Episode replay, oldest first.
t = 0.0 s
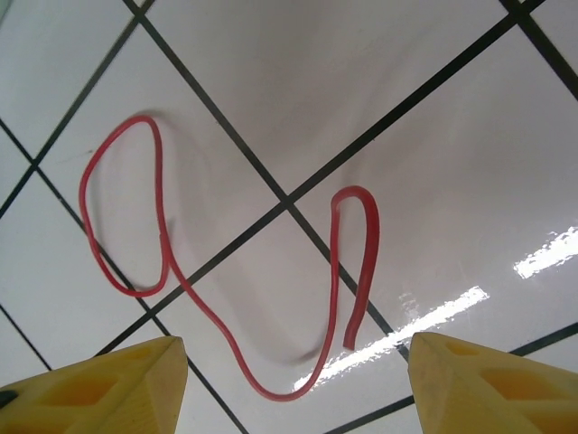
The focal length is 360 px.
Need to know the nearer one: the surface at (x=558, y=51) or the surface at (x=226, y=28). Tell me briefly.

The surface at (x=558, y=51) is the nearer one.

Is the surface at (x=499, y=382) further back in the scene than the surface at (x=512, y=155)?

no

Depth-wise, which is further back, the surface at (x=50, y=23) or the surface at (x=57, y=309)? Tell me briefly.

The surface at (x=57, y=309) lies farther out.

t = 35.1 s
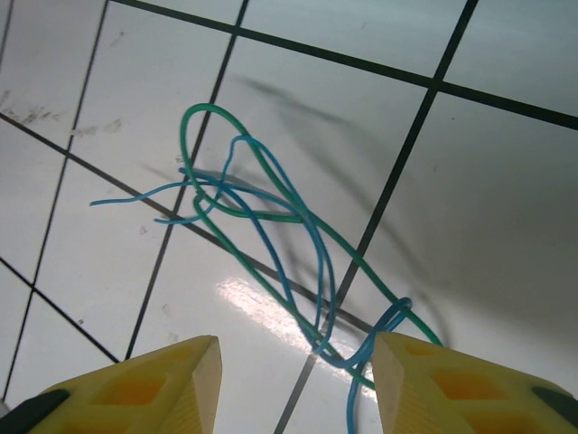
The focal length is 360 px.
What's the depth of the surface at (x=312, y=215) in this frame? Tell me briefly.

The camera is 6.2 inches from the surface at (x=312, y=215).

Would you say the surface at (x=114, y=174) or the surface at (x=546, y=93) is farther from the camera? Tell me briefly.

The surface at (x=114, y=174), it's more distant.

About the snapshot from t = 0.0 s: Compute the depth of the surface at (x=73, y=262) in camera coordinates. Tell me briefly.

The camera is 7.7 inches from the surface at (x=73, y=262).

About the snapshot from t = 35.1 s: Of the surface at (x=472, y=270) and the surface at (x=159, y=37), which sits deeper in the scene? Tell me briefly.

Looks like the surface at (x=159, y=37).

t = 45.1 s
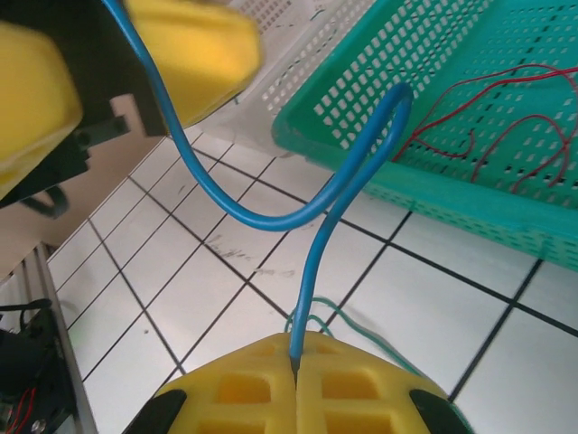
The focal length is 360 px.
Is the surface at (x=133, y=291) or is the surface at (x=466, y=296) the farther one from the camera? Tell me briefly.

The surface at (x=133, y=291) is the farther one.

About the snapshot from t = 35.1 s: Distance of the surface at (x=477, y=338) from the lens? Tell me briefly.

5.2 inches from the camera.

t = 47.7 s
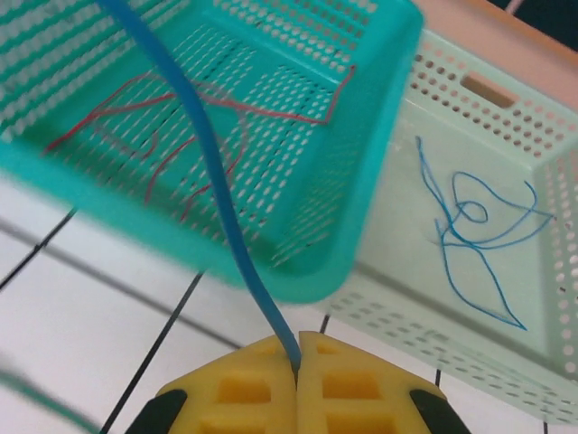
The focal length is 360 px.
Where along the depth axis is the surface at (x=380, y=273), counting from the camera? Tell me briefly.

12.0 inches from the camera.

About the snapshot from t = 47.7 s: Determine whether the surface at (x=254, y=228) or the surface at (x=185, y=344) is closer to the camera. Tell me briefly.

That's the surface at (x=185, y=344).

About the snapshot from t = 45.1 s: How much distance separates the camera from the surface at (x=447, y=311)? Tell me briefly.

Its depth is about 9.6 inches.

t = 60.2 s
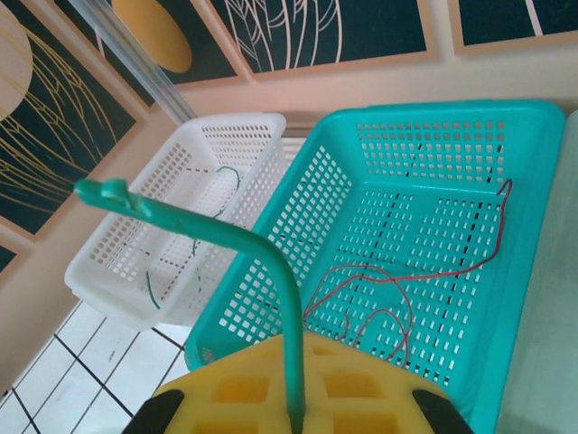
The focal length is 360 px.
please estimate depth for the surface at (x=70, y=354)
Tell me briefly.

It's roughly 23.2 inches from the lens.

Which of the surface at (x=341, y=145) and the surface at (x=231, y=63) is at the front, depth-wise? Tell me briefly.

Pretty sure it's the surface at (x=341, y=145).

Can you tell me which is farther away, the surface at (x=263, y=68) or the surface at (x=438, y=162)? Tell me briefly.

That's the surface at (x=263, y=68).

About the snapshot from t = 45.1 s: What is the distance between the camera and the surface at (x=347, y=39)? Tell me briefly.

The depth is 12.0 inches.

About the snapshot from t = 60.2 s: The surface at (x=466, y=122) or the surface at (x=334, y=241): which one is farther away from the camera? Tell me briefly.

The more distant is the surface at (x=334, y=241).

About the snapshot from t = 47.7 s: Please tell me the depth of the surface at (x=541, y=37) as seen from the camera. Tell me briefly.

Looks like 16.2 inches.

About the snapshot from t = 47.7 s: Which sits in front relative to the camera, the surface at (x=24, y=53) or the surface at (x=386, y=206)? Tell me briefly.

Pretty sure it's the surface at (x=24, y=53).

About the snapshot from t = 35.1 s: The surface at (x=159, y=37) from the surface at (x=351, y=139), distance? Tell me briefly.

Close to 5.0 inches.

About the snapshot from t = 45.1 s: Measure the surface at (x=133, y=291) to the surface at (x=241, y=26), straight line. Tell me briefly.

My estimate is 15.2 inches.

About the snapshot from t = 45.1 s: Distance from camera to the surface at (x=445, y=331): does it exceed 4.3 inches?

yes

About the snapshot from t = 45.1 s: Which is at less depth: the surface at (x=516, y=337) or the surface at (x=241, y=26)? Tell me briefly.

The surface at (x=241, y=26).

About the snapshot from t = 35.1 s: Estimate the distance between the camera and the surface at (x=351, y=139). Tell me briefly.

Somewhere near 5.9 inches.

